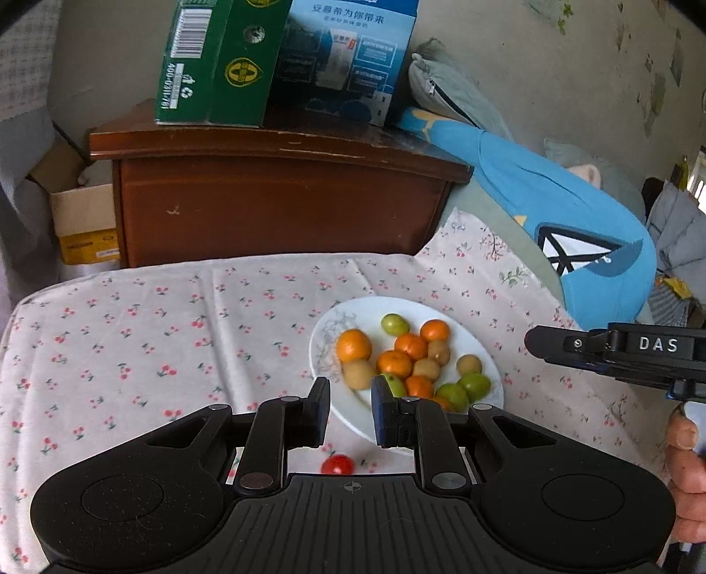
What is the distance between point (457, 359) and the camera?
34.5 centimetres

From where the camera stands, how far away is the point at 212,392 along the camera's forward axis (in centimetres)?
24.5

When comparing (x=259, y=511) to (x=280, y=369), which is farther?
(x=280, y=369)

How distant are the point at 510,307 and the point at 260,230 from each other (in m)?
0.328

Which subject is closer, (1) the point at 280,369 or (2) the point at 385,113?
(1) the point at 280,369

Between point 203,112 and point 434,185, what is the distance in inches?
12.65

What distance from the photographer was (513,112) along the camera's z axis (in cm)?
80.4

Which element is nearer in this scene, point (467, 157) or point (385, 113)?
point (467, 157)

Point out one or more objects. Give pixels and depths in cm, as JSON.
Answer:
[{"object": "white plate", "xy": [335, 326], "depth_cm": 32.8}, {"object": "small red tomato", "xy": [337, 464], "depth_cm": 21.2}, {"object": "blue garment", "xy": [573, 207], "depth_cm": 30.5}, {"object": "cherry-print cloth", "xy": [132, 345], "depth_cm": 25.2}, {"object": "brown wooden cabinet", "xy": [282, 207], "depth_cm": 37.2}, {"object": "blue carton", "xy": [348, 58], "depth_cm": 45.1}]

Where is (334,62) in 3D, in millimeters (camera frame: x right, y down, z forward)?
(-33, -418, 457)

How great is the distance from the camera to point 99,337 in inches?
9.57

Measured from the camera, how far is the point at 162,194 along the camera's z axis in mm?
295

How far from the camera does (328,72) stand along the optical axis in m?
0.468

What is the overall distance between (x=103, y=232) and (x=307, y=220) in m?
0.329

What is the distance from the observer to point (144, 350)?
0.253m

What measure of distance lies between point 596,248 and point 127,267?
54.2 cm

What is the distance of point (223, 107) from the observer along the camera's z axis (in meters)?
0.258

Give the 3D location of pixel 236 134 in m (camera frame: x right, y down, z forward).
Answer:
(-0.115, -0.167, 0.277)
